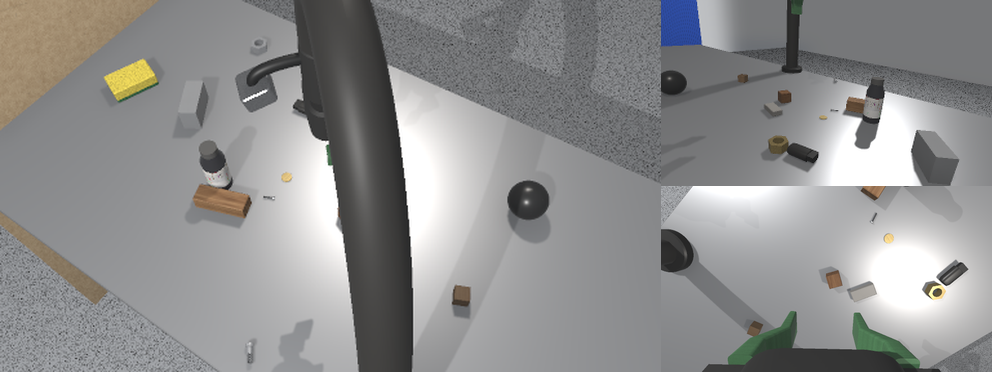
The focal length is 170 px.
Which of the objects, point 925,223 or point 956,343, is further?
point 956,343

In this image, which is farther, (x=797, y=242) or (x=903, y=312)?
(x=903, y=312)

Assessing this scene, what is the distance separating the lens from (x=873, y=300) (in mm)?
386

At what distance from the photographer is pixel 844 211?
1.089ft

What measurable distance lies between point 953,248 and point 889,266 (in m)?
0.134

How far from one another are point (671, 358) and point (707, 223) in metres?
0.387

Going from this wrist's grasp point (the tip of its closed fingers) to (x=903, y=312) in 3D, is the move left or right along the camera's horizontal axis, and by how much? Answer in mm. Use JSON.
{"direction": "right", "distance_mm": 185}

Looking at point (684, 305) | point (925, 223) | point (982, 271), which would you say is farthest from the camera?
point (684, 305)

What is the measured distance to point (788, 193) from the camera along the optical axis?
0.325m

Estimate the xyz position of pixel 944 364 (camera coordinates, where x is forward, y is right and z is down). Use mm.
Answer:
(1290, 920, 662)

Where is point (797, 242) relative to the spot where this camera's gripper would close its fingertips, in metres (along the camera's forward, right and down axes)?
(0.211, -0.060, -0.114)

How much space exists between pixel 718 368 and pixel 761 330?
14.25 inches

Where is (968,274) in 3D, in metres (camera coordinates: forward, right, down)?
(0.364, 0.311, -0.009)

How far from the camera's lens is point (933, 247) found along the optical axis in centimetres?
34.8

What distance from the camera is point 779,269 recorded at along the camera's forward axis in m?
0.370

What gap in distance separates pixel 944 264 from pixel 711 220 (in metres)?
0.500

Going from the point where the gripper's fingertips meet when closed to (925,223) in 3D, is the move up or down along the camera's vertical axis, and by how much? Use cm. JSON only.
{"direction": "up", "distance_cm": 15.0}

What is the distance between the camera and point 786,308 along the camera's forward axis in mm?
397

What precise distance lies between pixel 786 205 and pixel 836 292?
8.35 inches

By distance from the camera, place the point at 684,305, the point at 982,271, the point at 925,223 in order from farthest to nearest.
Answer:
the point at 684,305, the point at 982,271, the point at 925,223

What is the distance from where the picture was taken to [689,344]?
43.4 centimetres

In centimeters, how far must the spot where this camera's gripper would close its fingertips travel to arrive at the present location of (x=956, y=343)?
44.5

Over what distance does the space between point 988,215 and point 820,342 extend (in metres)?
0.452

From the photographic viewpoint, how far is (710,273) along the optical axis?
37.6 centimetres

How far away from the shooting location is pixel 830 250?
355 mm

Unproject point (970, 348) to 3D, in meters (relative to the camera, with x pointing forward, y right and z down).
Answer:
(1.244, 1.078, 0.522)
